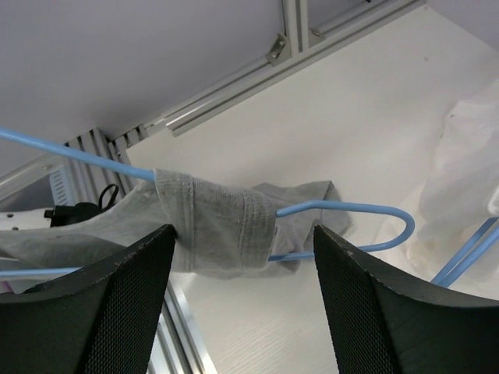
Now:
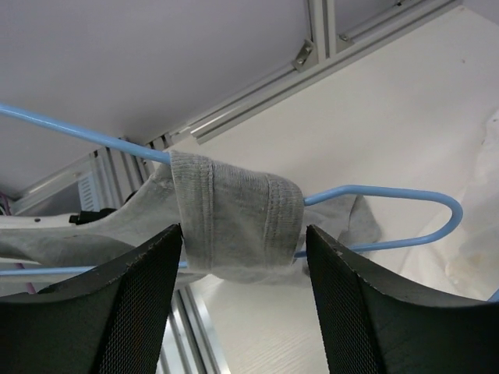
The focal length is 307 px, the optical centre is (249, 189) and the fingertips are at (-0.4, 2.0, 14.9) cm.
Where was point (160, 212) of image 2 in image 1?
[143, 216]
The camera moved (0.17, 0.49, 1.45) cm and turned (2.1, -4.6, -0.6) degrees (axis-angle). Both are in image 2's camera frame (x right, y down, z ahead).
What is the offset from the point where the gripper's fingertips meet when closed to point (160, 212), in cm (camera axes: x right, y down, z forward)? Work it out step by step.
Same point in image 1: (143, 216)
Lens distortion: too large to triangulate
Depth by eye ≈ 15.4 cm
Right of the camera = (x − centre x) × depth ÷ focal length = (160 − 249) × 15.4 ÷ 307 = -4.5 cm
Down from the camera = (y − centre y) × depth ÷ focal length = (212 − 189) × 15.4 ÷ 307 = 1.2 cm
From the fingertips = (right, down, depth) − fingertips = (-4.5, 1.2, 15.4) − (-0.4, 2.0, 14.9) = (-4.1, -0.8, 0.5) cm
Would closing now pinch that exact spot? maybe
